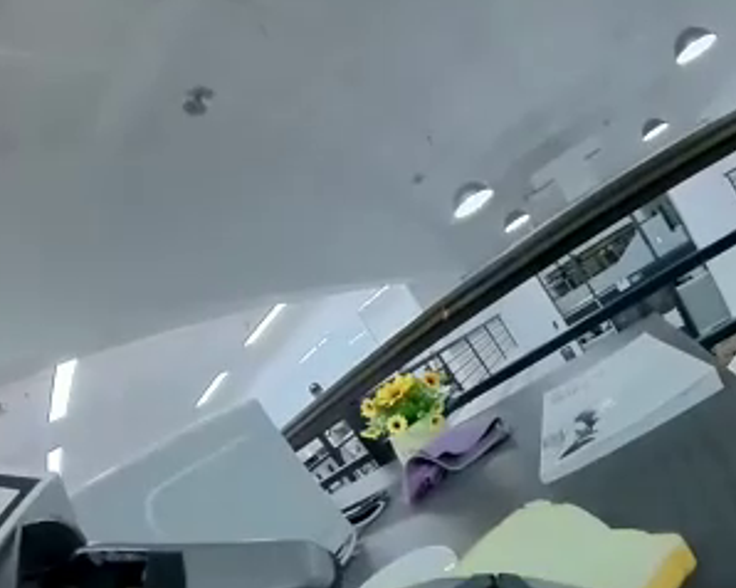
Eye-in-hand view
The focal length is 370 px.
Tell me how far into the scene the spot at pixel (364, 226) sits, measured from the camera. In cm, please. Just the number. 485.6
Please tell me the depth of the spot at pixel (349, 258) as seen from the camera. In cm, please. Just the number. 441.9
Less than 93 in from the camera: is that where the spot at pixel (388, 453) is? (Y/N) Y
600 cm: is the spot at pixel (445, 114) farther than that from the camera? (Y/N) N
